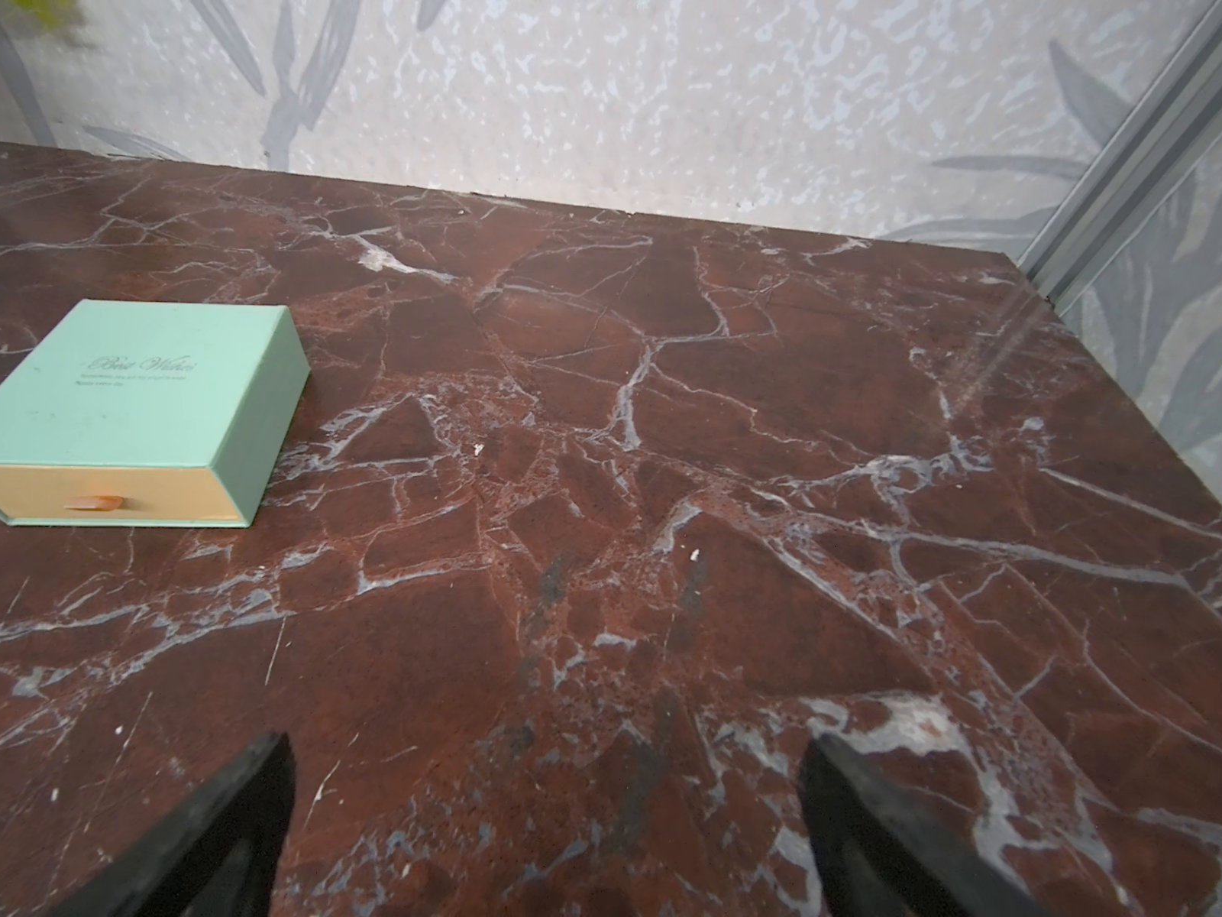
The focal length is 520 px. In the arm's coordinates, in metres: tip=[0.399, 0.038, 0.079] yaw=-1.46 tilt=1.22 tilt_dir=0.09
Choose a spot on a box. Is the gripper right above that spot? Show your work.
Box: at (133, 428)
Spot straight below the gripper: (531, 835)
Error right in the picture ~ -0.146 m
Error up in the picture ~ 0.106 m
Picture right, in the arm's axes = (cos(yaw), sin(yaw)) = (cos(-1.46), sin(-1.46)) = (0.111, -0.994)
Picture up, in the arm's axes = (-sin(yaw), cos(yaw)) = (0.994, 0.111)
Move = error right * picture right + error up * picture up = -0.146 * (0.111, -0.994) + 0.106 * (0.994, 0.111) = (0.089, 0.157) m
Goal = tip + move = (0.399, 0.038) + (0.089, 0.157) = (0.488, 0.195) m
Length of the move = sqrt(0.089**2 + 0.157**2) = 0.180 m
Lined up (within 0.02 m)? 0.180 >= 0.02, so no
